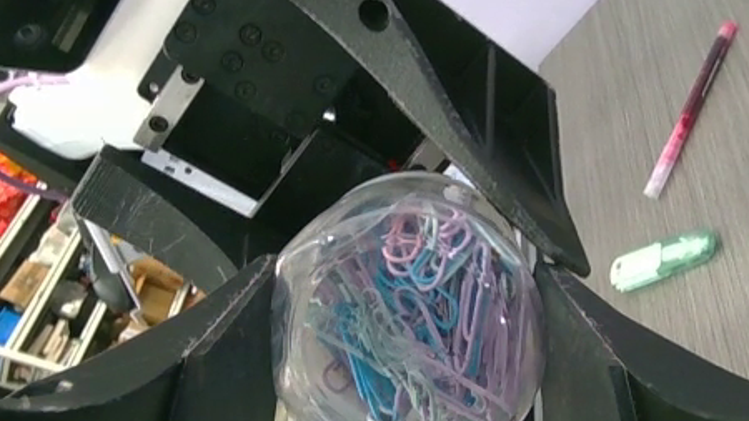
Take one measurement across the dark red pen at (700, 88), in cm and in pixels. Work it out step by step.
True span ≈ 14.4 cm
Edges: (649, 197), (733, 21)
Apparent span = √((733 − 649)² + (197 − 21)²) = 195 px
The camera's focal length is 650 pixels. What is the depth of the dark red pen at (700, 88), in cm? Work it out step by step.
Distance from the camera = focal length × true span / apparent span = 650 × 14.4 / 195 = 48.0 cm
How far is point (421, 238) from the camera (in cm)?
13.1
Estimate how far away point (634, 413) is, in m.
0.078
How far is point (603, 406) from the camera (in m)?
0.091
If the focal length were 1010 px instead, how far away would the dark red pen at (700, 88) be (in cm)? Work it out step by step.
Distance from the camera = focal length × true span / apparent span = 1010 × 14.4 / 195 = 74.6 cm
